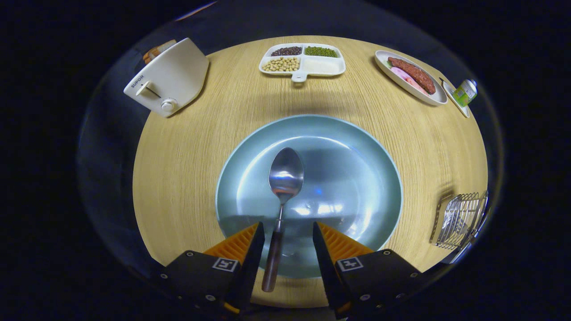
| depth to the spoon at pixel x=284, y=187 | 6.1 inches. |
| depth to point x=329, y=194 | 6.1 inches. |
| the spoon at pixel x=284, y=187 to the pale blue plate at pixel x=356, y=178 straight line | 3.3 inches. |
